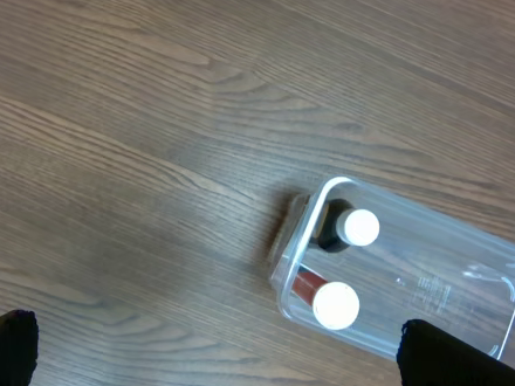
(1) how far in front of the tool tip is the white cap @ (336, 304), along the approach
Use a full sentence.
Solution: In the gripper's forward direction, the gap from the tips to the white cap @ (336, 304) measures 0.143m.
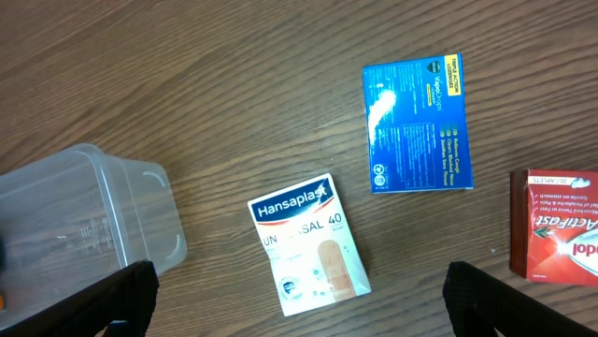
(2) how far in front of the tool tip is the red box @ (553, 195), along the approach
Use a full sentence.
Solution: In the gripper's forward direction, the gap from the tips to the red box @ (553, 195) measures 0.130m.
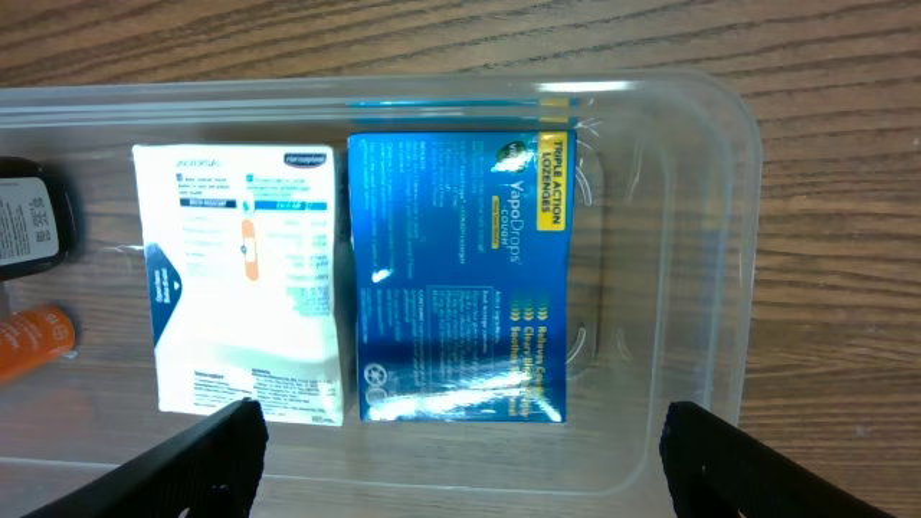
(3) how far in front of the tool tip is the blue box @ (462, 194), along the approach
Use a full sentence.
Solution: In the gripper's forward direction, the gap from the tips to the blue box @ (462, 194) measures 0.088m.
